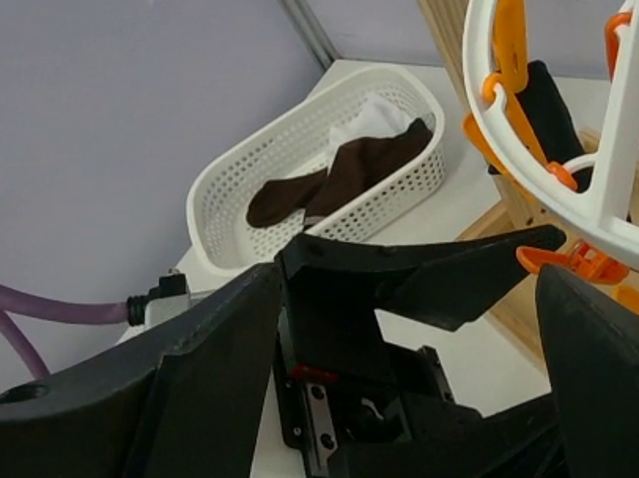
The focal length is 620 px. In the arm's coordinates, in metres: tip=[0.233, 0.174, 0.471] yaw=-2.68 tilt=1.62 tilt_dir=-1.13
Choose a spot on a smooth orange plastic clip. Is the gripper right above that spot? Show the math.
Smooth orange plastic clip: pixel (510, 14)
Where the gripper would land: (510, 428)
Offset right in the picture ~ 0.032 m
Offset up in the picture ~ 0.177 m
Picture right, in the arm's axes = (cos(yaw), sin(yaw)) = (cos(-2.68), sin(-2.68)) = (-0.895, -0.445)
Picture up, in the arm's axes = (-sin(yaw), cos(yaw)) = (0.445, -0.895)
Move = offset right * picture right + offset up * picture up = 0.032 * (-0.895, -0.445) + 0.177 * (0.445, -0.895) = (0.050, -0.173) m
New position = tip + move = (0.233, 0.174) + (0.050, -0.173) = (0.283, 0.001) m
Distance to move = sqrt(0.050**2 + (-0.173)**2) = 0.180 m
Lined up (within 0.02 m)? 0.180 >= 0.02, so no
